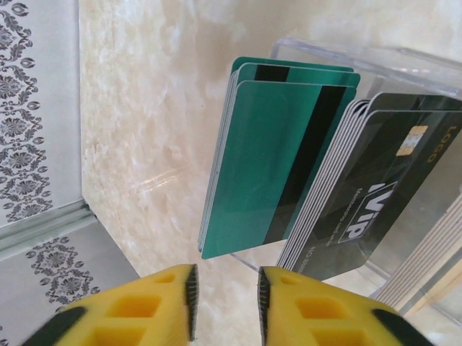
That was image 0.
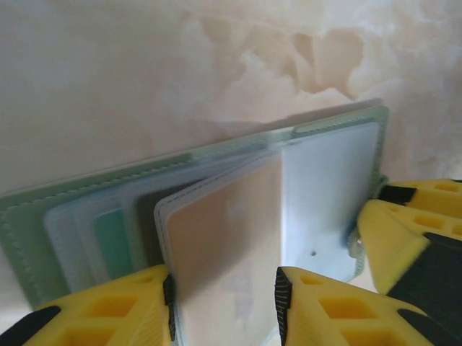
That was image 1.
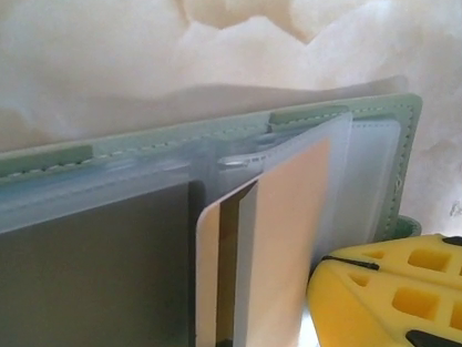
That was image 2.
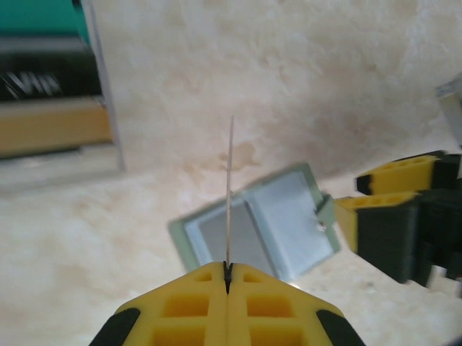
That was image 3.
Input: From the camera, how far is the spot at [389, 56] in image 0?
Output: 12.5 centimetres or so.
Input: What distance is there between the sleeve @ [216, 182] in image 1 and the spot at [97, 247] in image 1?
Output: My estimate is 4.5 centimetres.
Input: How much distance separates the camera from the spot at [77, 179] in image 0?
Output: That's 51.3 centimetres.
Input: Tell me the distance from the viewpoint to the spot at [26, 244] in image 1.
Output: 8.2 centimetres, roughly.
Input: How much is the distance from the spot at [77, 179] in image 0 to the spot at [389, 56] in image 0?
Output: My estimate is 52.2 centimetres.
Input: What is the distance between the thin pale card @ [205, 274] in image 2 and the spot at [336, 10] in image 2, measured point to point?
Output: It comes to 7.2 centimetres.
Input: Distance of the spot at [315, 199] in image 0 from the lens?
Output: It's roughly 9.7 centimetres from the lens.
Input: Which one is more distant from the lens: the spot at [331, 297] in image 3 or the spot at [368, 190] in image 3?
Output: The spot at [331, 297] in image 3.
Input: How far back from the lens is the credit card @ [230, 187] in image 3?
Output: About 27.7 centimetres.
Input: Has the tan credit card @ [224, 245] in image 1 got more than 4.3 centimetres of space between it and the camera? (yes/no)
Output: yes
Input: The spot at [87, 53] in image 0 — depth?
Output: 31.7 centimetres from the camera.
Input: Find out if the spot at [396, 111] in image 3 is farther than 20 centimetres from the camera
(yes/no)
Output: yes
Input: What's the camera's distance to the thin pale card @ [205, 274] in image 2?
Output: Estimated at 7.9 centimetres.
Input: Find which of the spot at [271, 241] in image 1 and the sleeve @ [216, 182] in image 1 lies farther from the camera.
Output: The spot at [271, 241] in image 1 is deeper.
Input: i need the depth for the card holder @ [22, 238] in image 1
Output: Depth: 8.1 centimetres.
